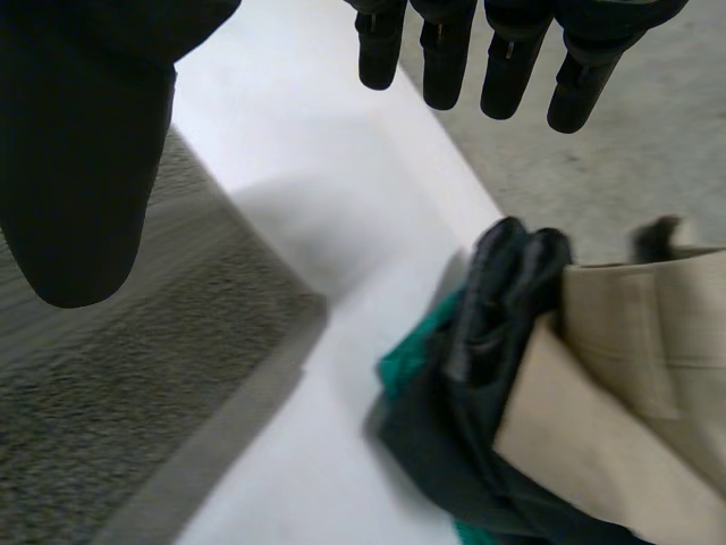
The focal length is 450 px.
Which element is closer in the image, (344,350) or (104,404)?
(104,404)

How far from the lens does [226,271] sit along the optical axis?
0.740 feet

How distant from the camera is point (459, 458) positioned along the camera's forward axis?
0.20 meters

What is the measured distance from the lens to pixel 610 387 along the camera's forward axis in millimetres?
181

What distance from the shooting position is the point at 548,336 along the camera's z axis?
20.7 centimetres

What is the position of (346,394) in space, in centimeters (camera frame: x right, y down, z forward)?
(-0.7, 6.9, 24.6)

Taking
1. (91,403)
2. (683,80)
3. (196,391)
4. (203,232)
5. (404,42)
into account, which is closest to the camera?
(91,403)

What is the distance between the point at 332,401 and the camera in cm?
23.7

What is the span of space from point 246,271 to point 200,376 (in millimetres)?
63

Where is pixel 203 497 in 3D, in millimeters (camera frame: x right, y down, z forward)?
(-60, 88, 170)

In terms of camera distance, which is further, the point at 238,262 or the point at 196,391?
the point at 238,262

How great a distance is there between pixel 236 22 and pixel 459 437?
0.33 metres

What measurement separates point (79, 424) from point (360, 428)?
135mm

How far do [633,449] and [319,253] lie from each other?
19.0cm

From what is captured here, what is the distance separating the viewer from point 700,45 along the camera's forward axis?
0.45 metres

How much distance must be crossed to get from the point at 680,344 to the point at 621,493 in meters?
0.06

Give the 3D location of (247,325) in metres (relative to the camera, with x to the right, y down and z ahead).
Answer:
(-0.055, 0.028, 0.220)

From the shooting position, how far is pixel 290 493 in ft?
0.64

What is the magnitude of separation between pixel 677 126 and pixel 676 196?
0.258 ft

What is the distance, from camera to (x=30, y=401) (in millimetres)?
146

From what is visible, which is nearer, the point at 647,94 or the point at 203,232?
the point at 203,232

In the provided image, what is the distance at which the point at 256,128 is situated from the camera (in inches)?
11.64

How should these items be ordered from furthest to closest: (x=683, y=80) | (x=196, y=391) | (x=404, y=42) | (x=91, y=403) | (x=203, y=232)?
1. (x=404, y=42)
2. (x=683, y=80)
3. (x=203, y=232)
4. (x=196, y=391)
5. (x=91, y=403)
